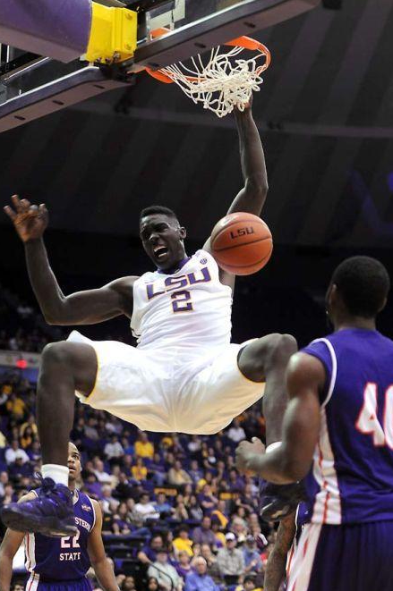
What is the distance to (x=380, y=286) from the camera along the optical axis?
374 centimetres

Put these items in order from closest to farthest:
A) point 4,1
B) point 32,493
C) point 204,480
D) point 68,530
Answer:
point 68,530 < point 4,1 < point 32,493 < point 204,480

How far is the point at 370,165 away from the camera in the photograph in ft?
71.6

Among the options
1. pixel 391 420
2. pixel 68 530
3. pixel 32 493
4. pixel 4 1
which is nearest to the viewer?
pixel 391 420

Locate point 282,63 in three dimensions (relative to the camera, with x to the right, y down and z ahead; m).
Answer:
(1.71, -4.60, 19.40)

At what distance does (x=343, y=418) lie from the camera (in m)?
3.62

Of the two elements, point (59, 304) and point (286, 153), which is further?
point (286, 153)

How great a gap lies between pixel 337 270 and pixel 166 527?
36.5ft

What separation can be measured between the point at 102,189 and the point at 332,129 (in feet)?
16.9

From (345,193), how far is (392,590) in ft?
63.1

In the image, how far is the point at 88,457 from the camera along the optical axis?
17.5 m

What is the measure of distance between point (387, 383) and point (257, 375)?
3.69 ft

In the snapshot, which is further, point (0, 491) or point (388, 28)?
point (388, 28)

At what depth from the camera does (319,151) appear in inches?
843

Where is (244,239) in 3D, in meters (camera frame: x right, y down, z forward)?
(0.26, -0.30, 5.27)

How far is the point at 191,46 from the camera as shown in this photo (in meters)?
5.12

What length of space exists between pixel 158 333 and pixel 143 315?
262mm

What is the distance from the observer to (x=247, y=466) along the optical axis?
153 inches

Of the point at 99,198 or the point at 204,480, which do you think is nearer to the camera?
the point at 204,480

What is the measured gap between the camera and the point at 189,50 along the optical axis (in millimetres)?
5164

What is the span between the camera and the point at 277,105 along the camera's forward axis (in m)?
20.5

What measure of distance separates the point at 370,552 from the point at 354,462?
33cm

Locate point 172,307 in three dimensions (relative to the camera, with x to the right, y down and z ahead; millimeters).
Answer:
(-131, 63, 5304)
